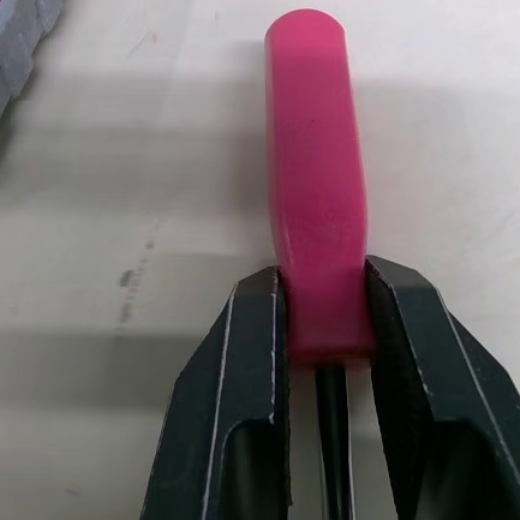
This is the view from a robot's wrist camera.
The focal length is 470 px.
Depth to the outermost red handle located at (317, 202), please.
A) 9.5 cm
B) 4.5 cm
A)
The outermost red handle located at (317, 202) — how wide is it in reality (cm)?
1.9 cm
